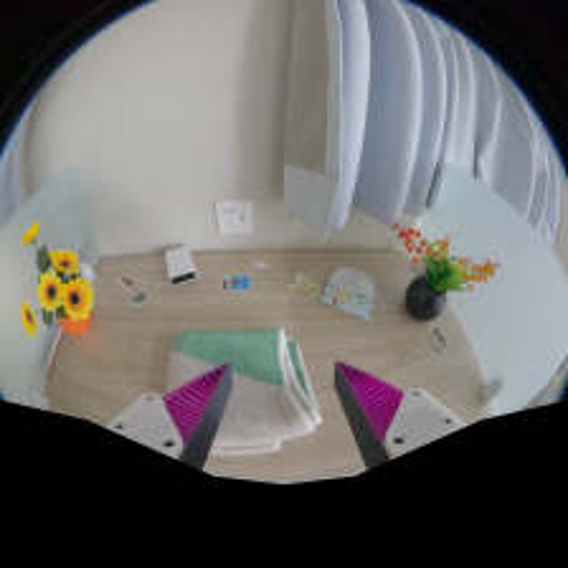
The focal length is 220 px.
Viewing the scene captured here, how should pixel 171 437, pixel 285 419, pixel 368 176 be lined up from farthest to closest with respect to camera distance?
pixel 368 176 > pixel 285 419 > pixel 171 437

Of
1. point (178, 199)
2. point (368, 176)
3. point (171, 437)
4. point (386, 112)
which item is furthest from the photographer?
point (178, 199)

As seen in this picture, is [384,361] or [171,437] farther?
[384,361]

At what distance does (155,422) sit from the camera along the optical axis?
71 millimetres

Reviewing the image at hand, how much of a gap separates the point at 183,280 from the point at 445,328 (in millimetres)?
628

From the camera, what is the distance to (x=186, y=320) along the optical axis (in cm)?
39.8

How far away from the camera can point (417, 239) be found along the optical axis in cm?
34.4

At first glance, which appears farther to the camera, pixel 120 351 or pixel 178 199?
pixel 178 199

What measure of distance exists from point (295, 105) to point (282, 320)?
0.401 m

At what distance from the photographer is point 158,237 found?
0.513 metres

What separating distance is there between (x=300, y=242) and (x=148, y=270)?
408 mm

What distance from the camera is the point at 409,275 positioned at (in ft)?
1.818

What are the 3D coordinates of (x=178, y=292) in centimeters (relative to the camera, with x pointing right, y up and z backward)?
(-23.0, -2.1, -44.6)

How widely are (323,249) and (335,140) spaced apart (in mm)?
362

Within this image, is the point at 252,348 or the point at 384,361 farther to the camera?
the point at 384,361

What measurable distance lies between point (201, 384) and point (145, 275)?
1.550 ft

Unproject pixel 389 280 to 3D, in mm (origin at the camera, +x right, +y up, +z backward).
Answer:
(271, 8, -530)

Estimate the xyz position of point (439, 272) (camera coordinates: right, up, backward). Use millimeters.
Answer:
(316, 22, -369)

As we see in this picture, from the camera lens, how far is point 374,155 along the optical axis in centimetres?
36.8

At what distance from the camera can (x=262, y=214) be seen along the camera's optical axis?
514mm

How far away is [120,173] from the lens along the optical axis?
37.0 cm

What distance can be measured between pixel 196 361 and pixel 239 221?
1.131 feet

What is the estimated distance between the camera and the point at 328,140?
271 mm
